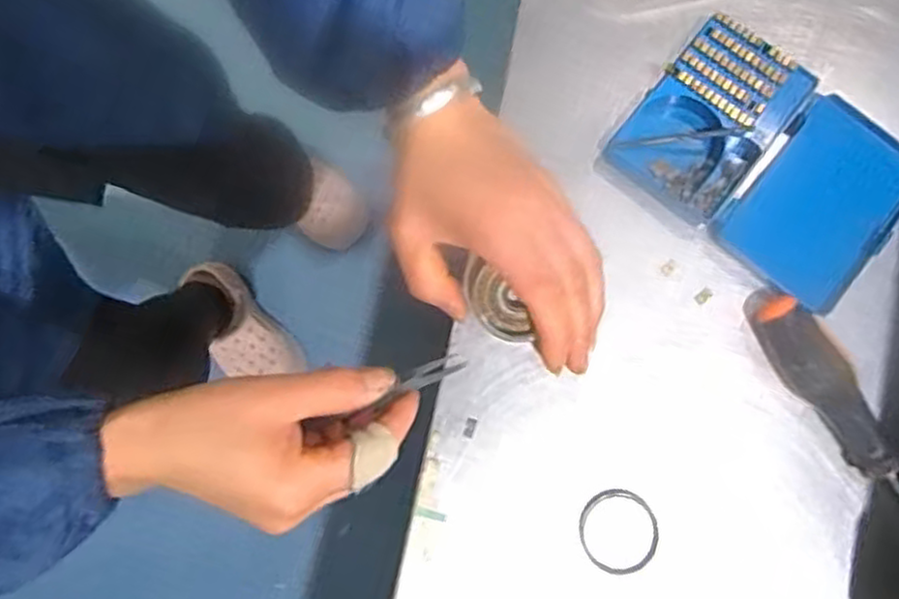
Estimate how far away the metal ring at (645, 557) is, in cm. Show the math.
Edges: (618, 488), (618, 578)
Physical span ≈ 4.7 cm
Apparent span = 578 − 488 = 90 px
Focal length ≈ 720 px
Depth = focal length × physical span ÷ apparent span = 720 × 4.7 ÷ 90 = 37.6 cm
